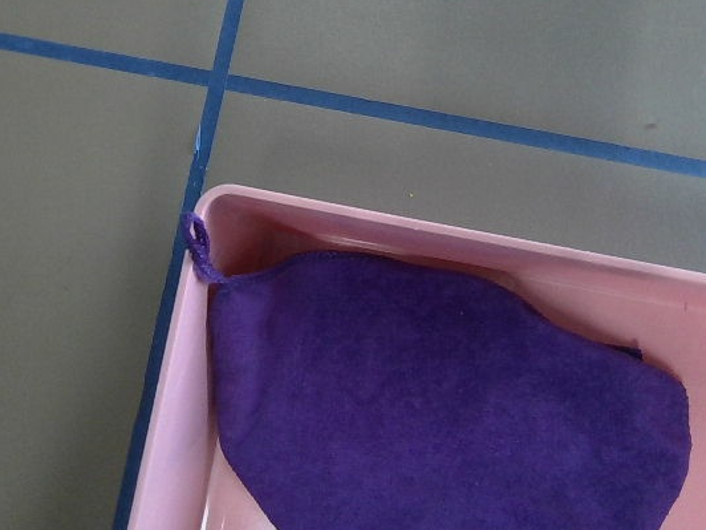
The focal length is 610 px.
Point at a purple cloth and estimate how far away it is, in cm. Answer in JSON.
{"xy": [400, 399], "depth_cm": 35.0}
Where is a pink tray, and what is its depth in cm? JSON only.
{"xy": [702, 326], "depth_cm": 35.8}
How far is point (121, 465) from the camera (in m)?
0.36
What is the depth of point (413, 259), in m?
0.36
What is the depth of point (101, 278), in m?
0.37
